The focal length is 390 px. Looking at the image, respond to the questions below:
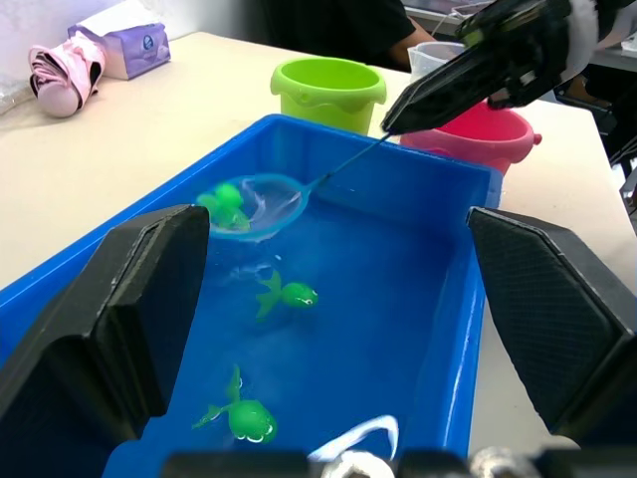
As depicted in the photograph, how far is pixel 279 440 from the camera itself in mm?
185

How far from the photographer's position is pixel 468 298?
186 mm

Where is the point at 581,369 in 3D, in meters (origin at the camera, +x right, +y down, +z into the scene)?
(0.042, 0.021, 0.061)

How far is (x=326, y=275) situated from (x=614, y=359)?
0.726 feet

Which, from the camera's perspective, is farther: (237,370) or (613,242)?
(613,242)

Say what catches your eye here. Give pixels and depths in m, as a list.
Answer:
- lime green bucket (328, 91): 0.339 m

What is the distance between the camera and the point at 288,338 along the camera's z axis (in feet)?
0.763

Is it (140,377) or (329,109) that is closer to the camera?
(140,377)

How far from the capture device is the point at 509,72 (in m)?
0.241

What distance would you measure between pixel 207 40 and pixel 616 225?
775mm

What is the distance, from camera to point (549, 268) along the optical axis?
0.067 meters

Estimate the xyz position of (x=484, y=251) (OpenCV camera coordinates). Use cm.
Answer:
(3.9, 0.3, 9.2)

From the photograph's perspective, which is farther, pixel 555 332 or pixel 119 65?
pixel 119 65

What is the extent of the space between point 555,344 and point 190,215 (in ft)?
0.240

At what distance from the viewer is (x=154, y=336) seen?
0.064m

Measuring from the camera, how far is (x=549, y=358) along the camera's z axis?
0.222 ft

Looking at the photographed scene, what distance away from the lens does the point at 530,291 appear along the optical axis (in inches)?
2.86

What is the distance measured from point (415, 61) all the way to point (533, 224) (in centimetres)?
39.9
